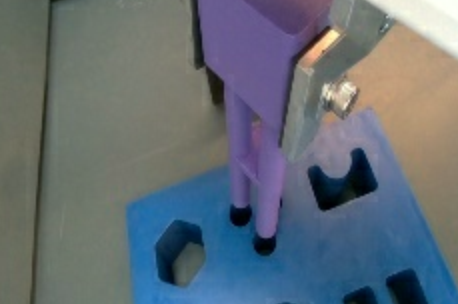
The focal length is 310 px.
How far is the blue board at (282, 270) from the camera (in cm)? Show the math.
True span ≈ 23.3 cm
Opposite edges: (132, 283), (441, 258)
Span in pixels = √((441 − 132)² + (283 − 258)²) = 310 px
Distance = focal length × true span / span in pixels = 310 × 23.3 / 310 = 23.3 cm
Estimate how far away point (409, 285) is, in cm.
23.4
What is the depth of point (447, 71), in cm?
34.0
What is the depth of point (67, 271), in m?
0.312
